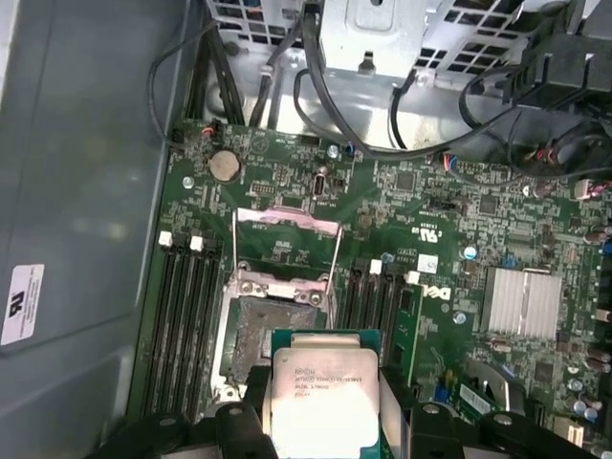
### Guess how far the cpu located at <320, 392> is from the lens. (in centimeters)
roughly 15.3 cm

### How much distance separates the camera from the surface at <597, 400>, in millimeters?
roughly 247 mm

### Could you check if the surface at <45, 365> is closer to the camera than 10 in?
yes

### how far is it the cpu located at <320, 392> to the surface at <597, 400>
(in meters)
roughly 0.213 m

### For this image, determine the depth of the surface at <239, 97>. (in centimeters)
roughly 27.8 cm

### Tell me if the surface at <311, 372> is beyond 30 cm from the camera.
no

